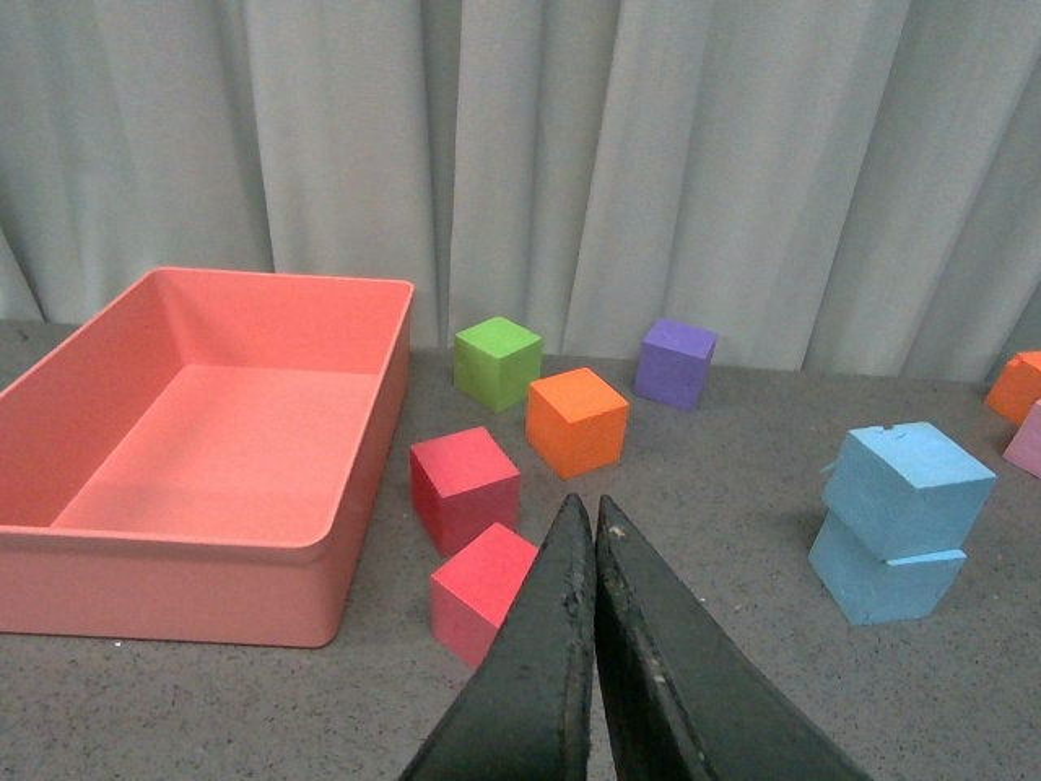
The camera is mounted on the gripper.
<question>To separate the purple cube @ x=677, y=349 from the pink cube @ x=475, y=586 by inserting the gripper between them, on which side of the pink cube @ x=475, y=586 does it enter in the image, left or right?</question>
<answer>Right</answer>
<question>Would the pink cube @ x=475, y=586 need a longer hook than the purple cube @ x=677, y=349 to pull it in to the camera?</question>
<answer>No</answer>
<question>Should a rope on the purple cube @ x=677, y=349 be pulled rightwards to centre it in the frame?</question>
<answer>No</answer>
